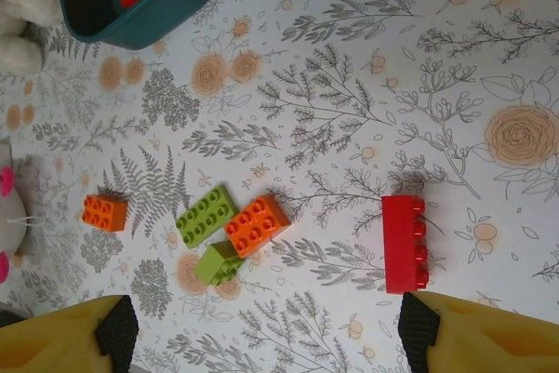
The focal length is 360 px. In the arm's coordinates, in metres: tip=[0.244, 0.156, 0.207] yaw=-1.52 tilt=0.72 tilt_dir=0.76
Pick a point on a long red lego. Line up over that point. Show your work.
Long red lego: at (403, 243)
Where the gripper would land: (392, 243)
Gap right in the picture ≈ 0.007 m
Gap up in the picture ≈ 0.001 m
Picture right, in the arm's axes = (cos(yaw), sin(yaw)) = (cos(-1.52), sin(-1.52)) = (0.051, -0.999)
Picture up, in the arm's axes = (-sin(yaw), cos(yaw)) = (0.999, 0.051)
Move = gap right · picture right + gap up · picture up = 0.007 · (0.051, -0.999) + 0.001 · (0.999, 0.051) = (0.001, -0.007) m
New position = tip + move = (0.244, 0.156) + (0.001, -0.007) = (0.245, 0.149) m
Distance to move = √(0.001² + (-0.007)²) = 0.007 m
Lined up to begin with (within 0.02 m)? 0.007 < 0.02, so yes
